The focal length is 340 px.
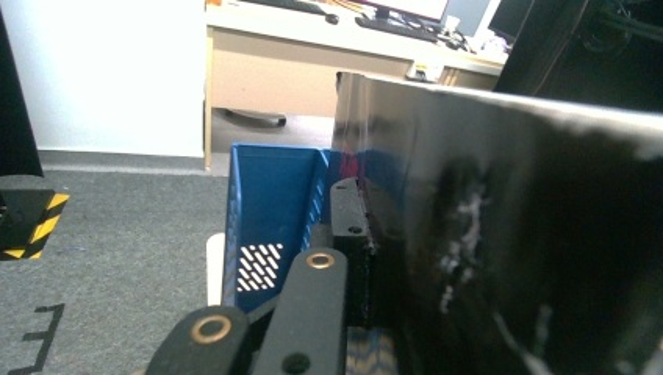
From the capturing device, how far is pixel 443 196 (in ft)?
0.211

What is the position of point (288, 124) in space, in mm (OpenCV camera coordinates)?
(-290, -419, 2242)

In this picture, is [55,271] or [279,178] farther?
[55,271]

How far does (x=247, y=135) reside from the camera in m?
2.014

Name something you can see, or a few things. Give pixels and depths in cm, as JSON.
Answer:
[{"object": "blue file rack", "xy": [269, 211], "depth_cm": 37.0}]

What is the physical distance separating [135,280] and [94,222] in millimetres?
328

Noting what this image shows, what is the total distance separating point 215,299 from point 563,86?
1.727m

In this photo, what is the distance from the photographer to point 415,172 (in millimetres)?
76

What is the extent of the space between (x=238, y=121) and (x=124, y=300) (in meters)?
1.310

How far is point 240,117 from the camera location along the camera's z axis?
2.130 metres

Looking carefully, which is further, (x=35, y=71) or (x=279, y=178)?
(x=35, y=71)

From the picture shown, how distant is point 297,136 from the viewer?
214.6 centimetres

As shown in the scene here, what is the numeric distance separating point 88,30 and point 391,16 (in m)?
1.449

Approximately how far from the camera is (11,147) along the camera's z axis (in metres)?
1.124

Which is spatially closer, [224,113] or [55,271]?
[55,271]

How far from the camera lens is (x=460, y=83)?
5.890 feet

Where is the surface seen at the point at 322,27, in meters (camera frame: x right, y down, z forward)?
(-0.041, -0.696, 1.468)

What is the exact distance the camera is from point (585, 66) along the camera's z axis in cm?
148.6
